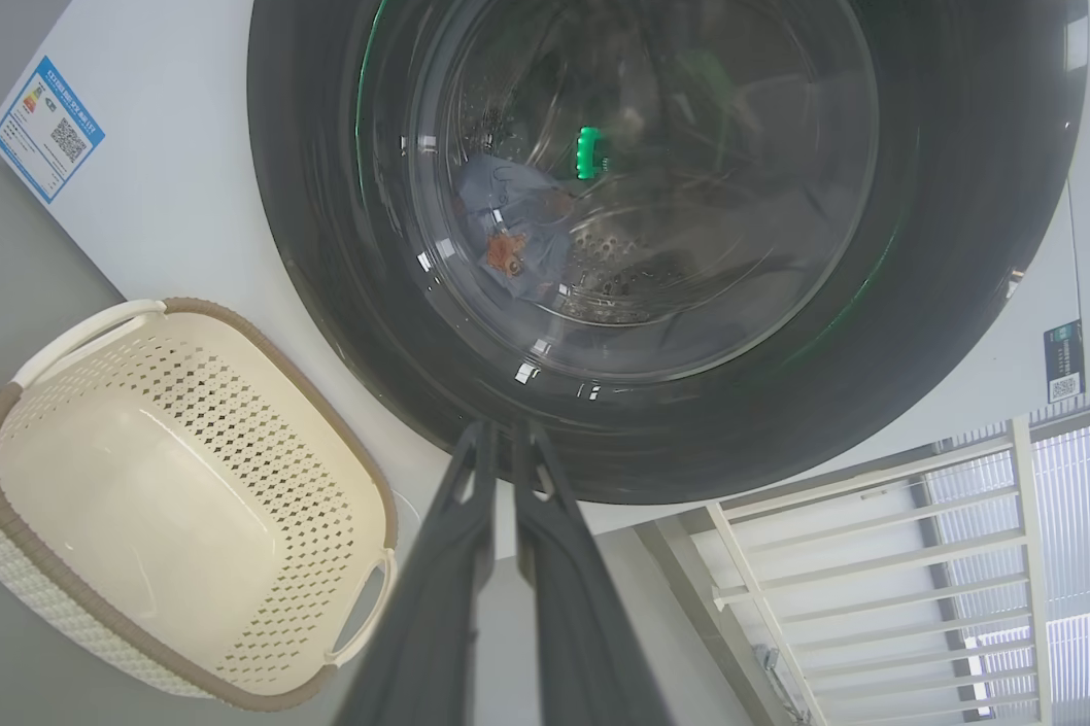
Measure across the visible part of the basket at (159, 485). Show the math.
Physical span ≈ 29.1 cm
Opposite edges: (32, 359), (339, 665)
Span in pixels = √((339 - 32)² + (665 - 359)²) = 433 px
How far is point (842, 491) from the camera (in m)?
1.568
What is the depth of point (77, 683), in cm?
34.6
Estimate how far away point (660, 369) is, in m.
0.391
